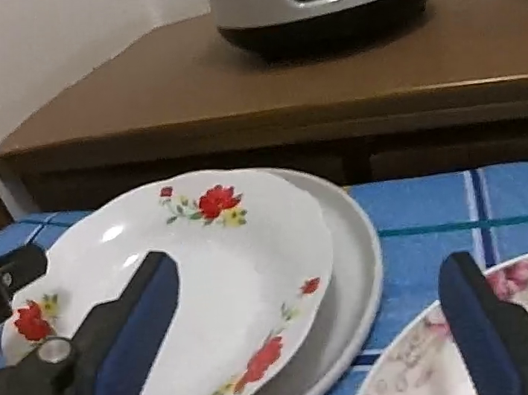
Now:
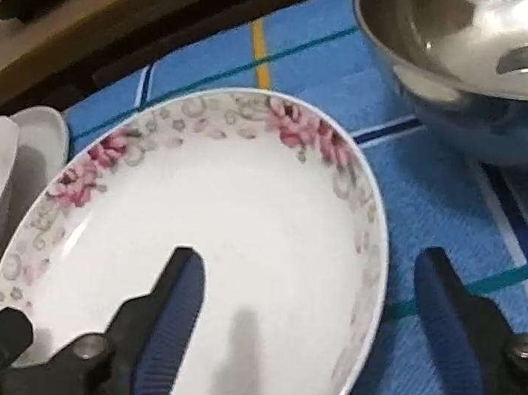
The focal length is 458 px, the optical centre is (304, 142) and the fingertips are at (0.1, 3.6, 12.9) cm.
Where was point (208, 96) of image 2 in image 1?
out of view
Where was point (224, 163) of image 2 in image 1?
out of view
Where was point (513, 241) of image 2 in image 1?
out of view
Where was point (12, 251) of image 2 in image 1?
[369, 391]
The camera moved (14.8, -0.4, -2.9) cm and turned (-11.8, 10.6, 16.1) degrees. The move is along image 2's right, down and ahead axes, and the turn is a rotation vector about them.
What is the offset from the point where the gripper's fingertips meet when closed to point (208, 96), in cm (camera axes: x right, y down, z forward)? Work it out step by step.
Same point in image 1: out of view, so can't triangulate
Depth by eye: about 19.3 cm
Right of the camera = (x - centre x) * depth / focal length = (208 - 304) * 19.3 / 458 = -4.0 cm
Down from the camera = (y - centre y) * depth / focal length = (96 - 142) * 19.3 / 458 = -1.9 cm
Offset = (right, down, depth) - fingertips = (-4.0, -1.9, 19.3) - (0.1, 3.6, 12.9) = (-4.1, -5.5, 6.4) cm
Between the fingers? no
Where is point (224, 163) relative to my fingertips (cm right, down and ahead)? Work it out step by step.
Same point in image 1: out of view, so can't triangulate
Depth by eye: about 19.3 cm
Right of the camera = (x - centre x) * depth / focal length = (224 - 304) * 19.3 / 458 = -3.4 cm
Down from the camera = (y - centre y) * depth / focal length = (163 - 142) * 19.3 / 458 = 0.9 cm
Offset = (right, down, depth) - fingertips = (-3.4, 0.9, 19.3) - (0.1, 3.6, 12.9) = (-3.5, -2.7, 6.4) cm
Between the fingers? no
